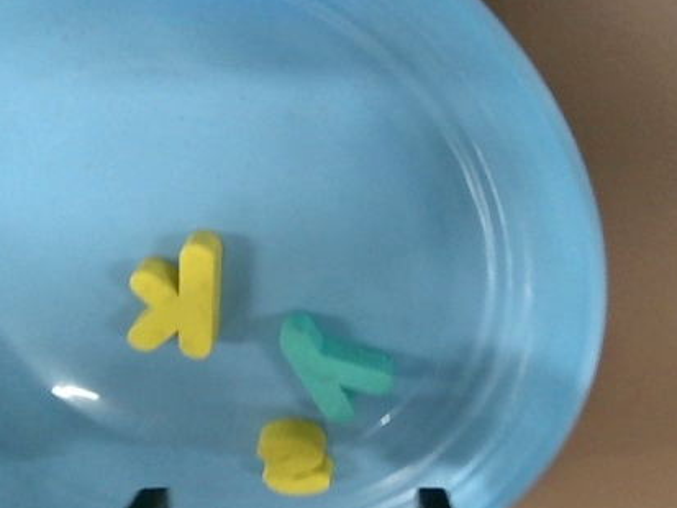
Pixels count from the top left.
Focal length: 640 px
Distance of the point at <163, 261> from the lens?
0.153 m
What's the range from the camera to the point at <615, 256>?
0.155 m
What's the distance from my viewpoint to the point at <458, 36>?
0.114 m
Can you tell if the point at <204, 72> is more than 0.2 m away from the camera?
No
Camera-to-point at <381, 271> range?
0.152 m
Guess how far the point at <56, 310> is from the lens.
0.161 m
Under 0.06 m from the camera, the point at <587, 231>?
No
Work out how far the point at <458, 36> is from the point at <381, 271>.
0.059 m
